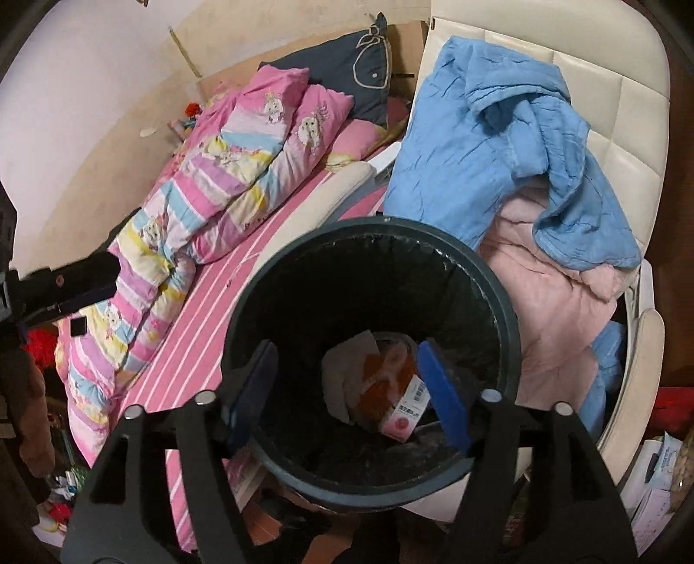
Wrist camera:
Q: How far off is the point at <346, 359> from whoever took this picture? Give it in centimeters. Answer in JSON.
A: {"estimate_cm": 40.6}
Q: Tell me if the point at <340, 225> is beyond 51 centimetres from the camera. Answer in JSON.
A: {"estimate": false}
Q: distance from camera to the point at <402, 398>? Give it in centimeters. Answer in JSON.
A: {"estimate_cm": 33.4}
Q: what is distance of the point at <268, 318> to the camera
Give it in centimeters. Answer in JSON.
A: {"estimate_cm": 28.1}
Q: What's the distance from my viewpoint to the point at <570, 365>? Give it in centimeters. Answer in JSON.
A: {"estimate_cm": 26.4}
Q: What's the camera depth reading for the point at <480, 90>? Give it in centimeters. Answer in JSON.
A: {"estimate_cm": 20.7}
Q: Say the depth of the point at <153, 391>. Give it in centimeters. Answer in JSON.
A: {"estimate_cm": 62.1}
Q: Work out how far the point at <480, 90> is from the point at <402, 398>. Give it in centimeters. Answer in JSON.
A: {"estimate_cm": 39.0}
